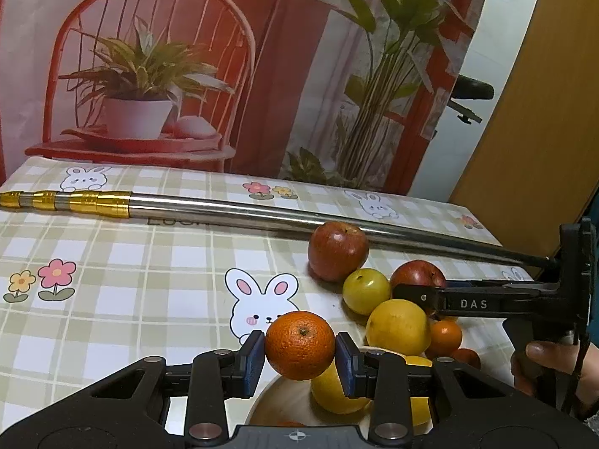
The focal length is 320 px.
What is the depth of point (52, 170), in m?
0.36
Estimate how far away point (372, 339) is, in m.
0.26
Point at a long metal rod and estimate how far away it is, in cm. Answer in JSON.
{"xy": [110, 204], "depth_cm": 30.5}
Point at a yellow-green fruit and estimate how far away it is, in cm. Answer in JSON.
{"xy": [365, 288], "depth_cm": 29.0}
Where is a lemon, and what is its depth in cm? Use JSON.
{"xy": [325, 387], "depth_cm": 19.9}
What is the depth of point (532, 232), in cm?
59.6
